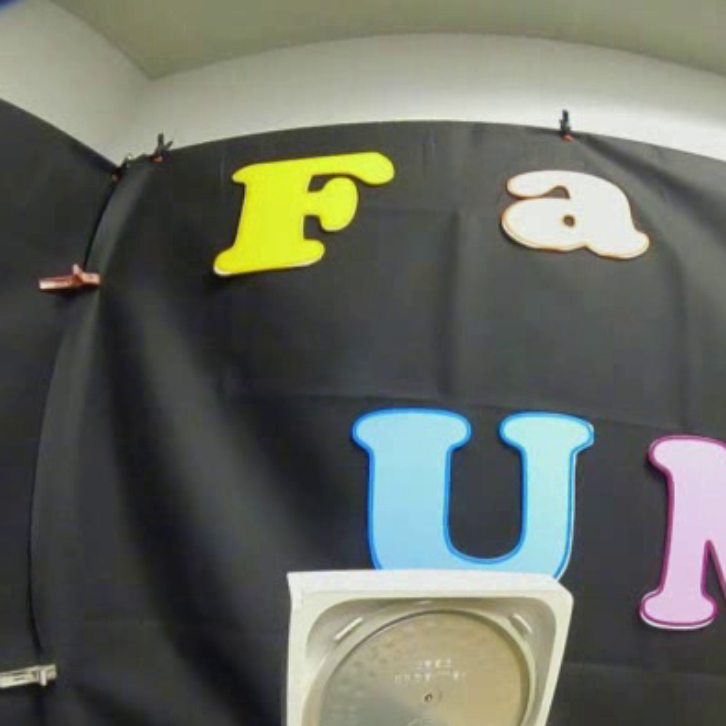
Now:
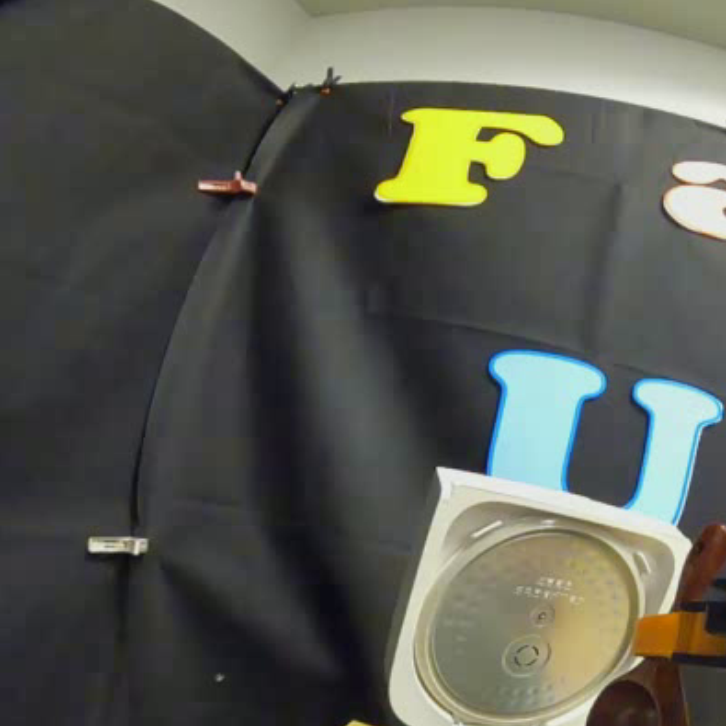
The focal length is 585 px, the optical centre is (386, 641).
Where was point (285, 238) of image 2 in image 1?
[135, 328]
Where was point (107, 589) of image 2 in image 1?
[27, 720]
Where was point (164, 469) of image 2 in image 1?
[57, 592]
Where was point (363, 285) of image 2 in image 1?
[217, 368]
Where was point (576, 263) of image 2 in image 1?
[419, 309]
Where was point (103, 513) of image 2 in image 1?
[7, 646]
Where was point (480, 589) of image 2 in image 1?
[357, 685]
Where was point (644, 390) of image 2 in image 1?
[511, 427]
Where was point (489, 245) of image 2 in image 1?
[335, 303]
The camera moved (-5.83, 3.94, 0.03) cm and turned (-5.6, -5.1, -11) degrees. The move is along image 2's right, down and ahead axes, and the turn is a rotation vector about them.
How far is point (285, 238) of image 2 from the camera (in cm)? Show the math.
Same point in image 1: (135, 328)
Lens distortion: too large to triangulate
Depth by eye ≈ 72.1 cm
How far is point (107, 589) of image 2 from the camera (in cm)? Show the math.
Same point in image 1: (27, 720)
Lens distortion: too large to triangulate
Depth by eye ≈ 82.8 cm
